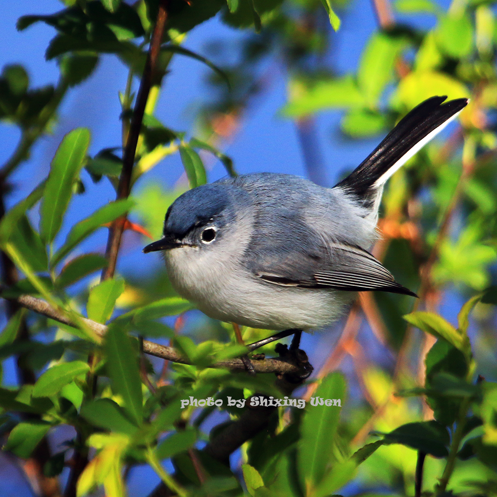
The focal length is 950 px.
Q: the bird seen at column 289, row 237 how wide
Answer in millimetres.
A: 43 millimetres
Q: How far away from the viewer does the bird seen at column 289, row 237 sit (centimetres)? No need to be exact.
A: 25 centimetres
